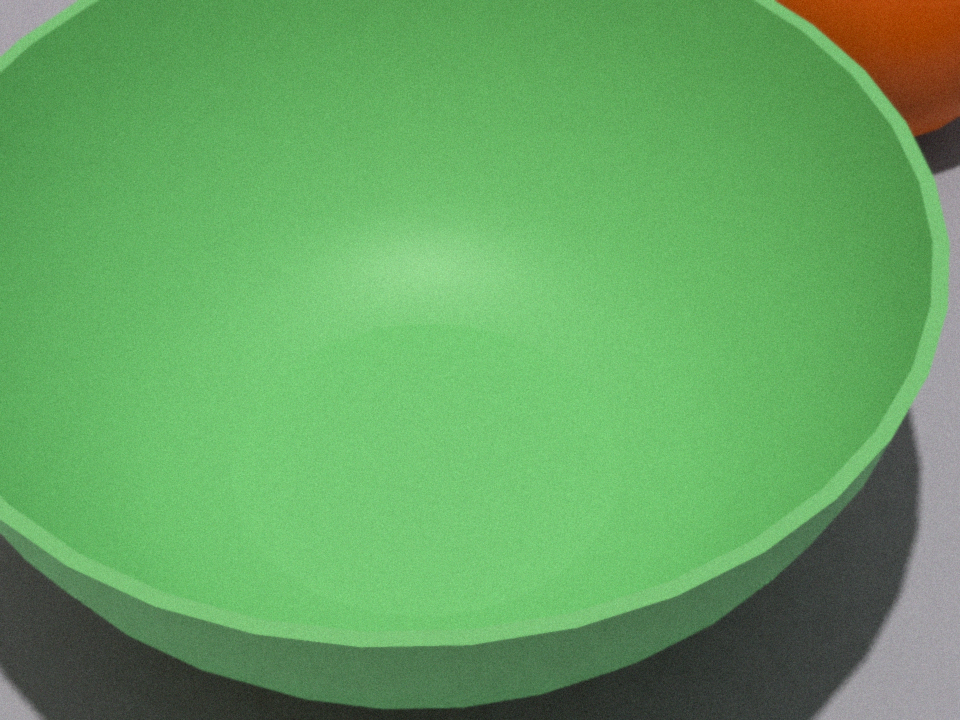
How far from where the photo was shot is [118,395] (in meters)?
0.465

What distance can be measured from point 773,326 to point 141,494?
0.427 ft

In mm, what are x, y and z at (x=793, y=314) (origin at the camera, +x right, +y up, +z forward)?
(62, 9, 459)

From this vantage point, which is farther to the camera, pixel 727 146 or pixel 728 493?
pixel 727 146

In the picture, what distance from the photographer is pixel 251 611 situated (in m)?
0.437

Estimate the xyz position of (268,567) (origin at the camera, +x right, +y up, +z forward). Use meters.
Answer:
(-0.041, -0.040, 0.448)

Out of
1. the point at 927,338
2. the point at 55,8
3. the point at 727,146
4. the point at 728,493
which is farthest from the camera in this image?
the point at 55,8

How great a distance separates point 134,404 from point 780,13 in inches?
5.98

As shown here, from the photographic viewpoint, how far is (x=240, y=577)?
44.4cm

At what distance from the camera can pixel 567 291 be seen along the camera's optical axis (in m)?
0.494

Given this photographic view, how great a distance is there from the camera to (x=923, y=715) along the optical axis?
42.8 centimetres

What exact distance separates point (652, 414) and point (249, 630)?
140mm

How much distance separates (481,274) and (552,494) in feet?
0.202

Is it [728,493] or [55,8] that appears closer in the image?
[728,493]

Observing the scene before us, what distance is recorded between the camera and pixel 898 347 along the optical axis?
1.369 ft

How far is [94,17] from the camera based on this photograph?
466 millimetres

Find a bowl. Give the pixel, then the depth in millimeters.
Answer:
[446, 326], 494 millimeters

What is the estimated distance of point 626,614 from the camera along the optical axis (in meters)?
0.358
